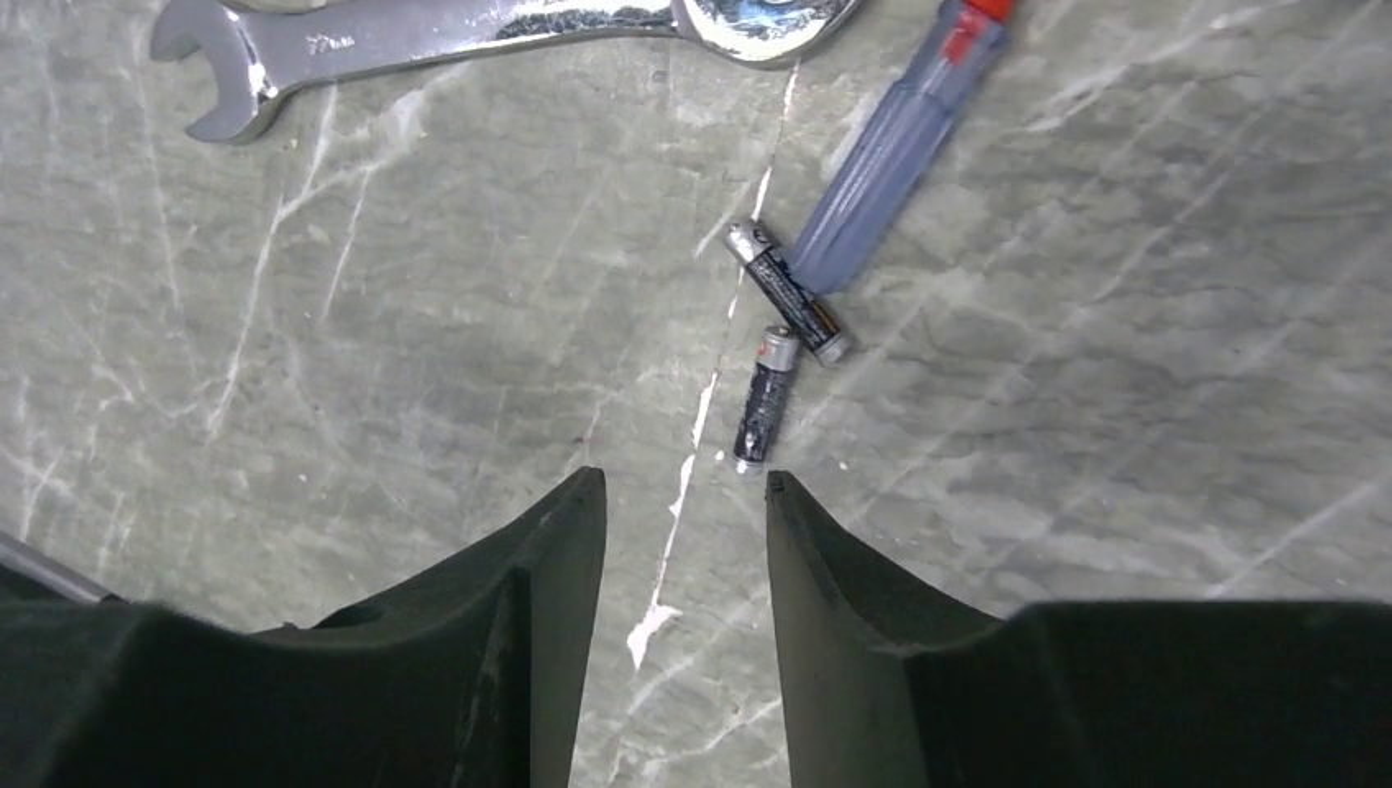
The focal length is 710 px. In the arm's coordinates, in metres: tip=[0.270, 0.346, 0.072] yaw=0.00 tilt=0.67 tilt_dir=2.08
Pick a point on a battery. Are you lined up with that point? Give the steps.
Battery: at (750, 245)
Spot straight below the gripper: (756, 407)
Offset right in the image ≈ -0.001 m
Offset up in the image ≈ 0.044 m
Image right, in the arm's axes = (cos(yaw), sin(yaw)) = (cos(0.00), sin(0.00)) = (1.000, 0.000)
Image up, in the arm's axes = (-sin(yaw), cos(yaw)) = (0.000, 1.000)
Move = offset right · image right + offset up · image up = -0.001 · (1.000, 0.000) + 0.044 · (0.000, 1.000) = (-0.001, 0.044) m
New position = tip + move = (0.270, 0.346) + (-0.001, 0.044) = (0.269, 0.390) m
Length of the move = √((-0.001)² + 0.044²) = 0.044 m
Lined up (within 0.02 m)? 0.044 ≥ 0.02, so no
